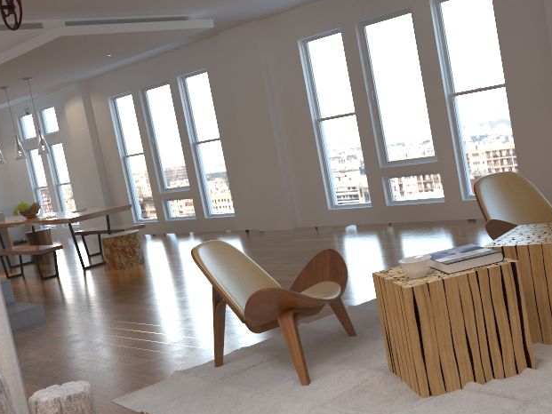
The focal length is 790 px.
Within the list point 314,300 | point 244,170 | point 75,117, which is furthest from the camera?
point 75,117

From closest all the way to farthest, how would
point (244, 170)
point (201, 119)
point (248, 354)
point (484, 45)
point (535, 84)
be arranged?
point (248, 354) < point (535, 84) < point (484, 45) < point (244, 170) < point (201, 119)

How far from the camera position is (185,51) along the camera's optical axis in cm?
1142

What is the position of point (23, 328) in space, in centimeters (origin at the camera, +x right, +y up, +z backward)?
(-220, -106, -706)

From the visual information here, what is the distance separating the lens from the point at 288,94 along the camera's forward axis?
32.8ft

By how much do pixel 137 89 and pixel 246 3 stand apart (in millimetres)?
4400

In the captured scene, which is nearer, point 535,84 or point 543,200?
point 543,200

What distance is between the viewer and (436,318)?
11.3 feet

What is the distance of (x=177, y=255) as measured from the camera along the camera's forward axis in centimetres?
991

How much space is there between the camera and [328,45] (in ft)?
31.0

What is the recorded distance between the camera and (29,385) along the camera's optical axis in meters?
5.09

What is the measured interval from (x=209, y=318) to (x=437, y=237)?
8.66 feet

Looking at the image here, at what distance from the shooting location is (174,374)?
181 inches

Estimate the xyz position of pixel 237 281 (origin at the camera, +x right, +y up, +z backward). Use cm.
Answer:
(-22, -42, -454)

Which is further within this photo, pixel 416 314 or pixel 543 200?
pixel 543 200

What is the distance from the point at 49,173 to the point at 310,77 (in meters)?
7.48

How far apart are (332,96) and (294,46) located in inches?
31.3

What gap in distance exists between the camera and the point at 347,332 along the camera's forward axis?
4672mm

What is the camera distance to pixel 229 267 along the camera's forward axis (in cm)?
457

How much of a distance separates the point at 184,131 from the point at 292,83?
2.53 m

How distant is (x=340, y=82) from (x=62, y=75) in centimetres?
386

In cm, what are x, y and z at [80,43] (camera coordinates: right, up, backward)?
(-198, 167, -818)
